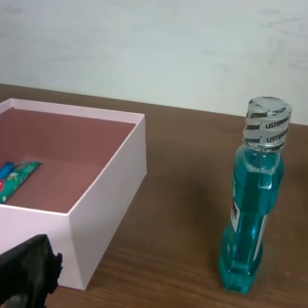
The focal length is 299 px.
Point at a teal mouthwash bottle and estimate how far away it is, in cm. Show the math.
Location: (254, 198)
Endpoints: (232, 191), (276, 198)
Size in the image = √((276 − 232)² + (198 − 191)²) = 45 px
Actual size ≈ 3.3 cm
Depth = focal length × actual size / size in the image = 299 × 3.3 / 45 = 21.9 cm
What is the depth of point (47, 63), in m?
0.667
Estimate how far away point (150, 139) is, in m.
0.523
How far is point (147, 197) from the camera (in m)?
0.386
